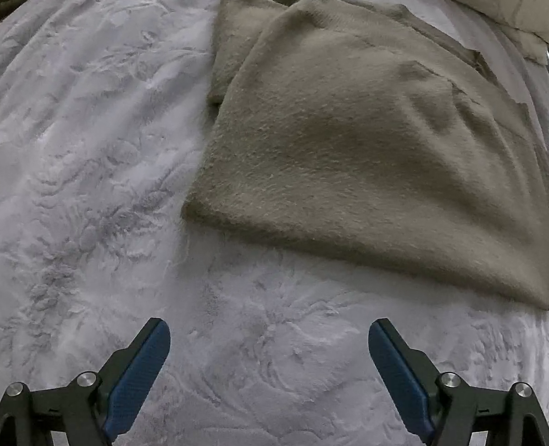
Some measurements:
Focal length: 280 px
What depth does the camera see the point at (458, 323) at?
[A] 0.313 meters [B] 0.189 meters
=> [B]
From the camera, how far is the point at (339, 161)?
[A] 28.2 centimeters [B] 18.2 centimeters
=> [B]
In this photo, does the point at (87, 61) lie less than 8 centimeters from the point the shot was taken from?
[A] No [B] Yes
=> [A]
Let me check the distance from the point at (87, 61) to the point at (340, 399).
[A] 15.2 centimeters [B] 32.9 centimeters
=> [B]
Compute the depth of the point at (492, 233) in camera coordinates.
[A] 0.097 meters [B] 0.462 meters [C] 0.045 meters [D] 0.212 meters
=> [D]
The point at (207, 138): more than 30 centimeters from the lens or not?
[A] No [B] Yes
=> [A]
